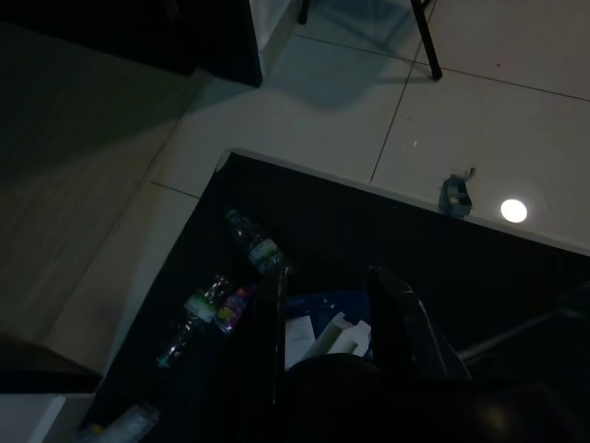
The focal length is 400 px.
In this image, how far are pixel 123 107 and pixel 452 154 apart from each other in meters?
0.833

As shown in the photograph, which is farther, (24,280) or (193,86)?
(193,86)

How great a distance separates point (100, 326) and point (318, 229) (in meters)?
0.484

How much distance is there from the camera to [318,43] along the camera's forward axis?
107.6cm

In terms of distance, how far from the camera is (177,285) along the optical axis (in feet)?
2.661

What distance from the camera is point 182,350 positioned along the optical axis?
2.428ft

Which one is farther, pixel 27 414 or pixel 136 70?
pixel 136 70

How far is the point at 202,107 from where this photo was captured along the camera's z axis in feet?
3.337

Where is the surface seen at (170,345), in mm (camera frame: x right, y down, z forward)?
(-230, 230, 730)

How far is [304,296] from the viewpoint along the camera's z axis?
75.2 centimetres

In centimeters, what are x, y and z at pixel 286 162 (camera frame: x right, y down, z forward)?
(-2.2, -13.6, 92.3)

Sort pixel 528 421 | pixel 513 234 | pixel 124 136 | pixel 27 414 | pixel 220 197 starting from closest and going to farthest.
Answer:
pixel 528 421 < pixel 27 414 < pixel 513 234 < pixel 220 197 < pixel 124 136

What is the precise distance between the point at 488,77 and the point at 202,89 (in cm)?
72.4

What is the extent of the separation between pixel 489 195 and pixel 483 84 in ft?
1.021

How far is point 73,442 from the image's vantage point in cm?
67.2

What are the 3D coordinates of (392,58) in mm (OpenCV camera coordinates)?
(253, -422, 1030)

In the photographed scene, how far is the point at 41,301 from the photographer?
83.3 centimetres

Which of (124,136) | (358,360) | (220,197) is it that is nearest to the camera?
(358,360)

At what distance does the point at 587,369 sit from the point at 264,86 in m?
0.909

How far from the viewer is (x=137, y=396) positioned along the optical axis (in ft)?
2.370

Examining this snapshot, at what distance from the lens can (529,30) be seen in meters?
1.031

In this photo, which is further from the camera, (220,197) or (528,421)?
(220,197)

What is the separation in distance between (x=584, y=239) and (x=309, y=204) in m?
0.555
